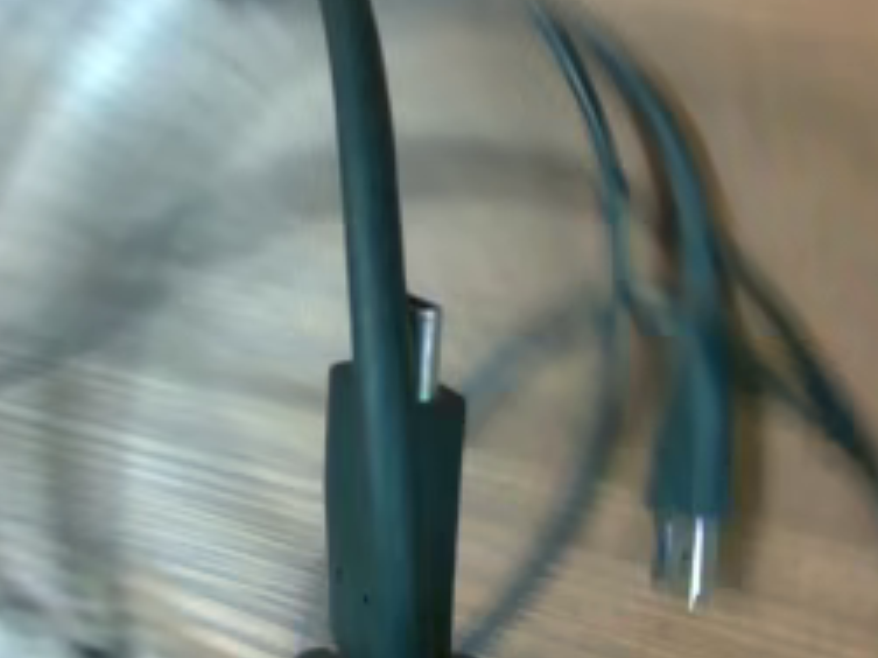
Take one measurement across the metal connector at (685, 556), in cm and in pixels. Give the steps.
Physical span: about 1.6 cm
Edge pixels: (682, 603), (689, 515)
Apparent span = sqrt((689 - 682)^2 + (603 - 515)^2) = 88 px
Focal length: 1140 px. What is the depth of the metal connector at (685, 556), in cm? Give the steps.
Distance = focal length * physical span / apparent span = 1140 * 1.6 / 88 = 20.7 cm
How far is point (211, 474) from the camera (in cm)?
22.7
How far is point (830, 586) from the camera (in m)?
0.194
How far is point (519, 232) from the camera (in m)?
0.208
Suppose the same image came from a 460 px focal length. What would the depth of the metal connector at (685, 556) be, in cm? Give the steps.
Distance = focal length * physical span / apparent span = 460 * 1.6 / 88 = 8.4 cm
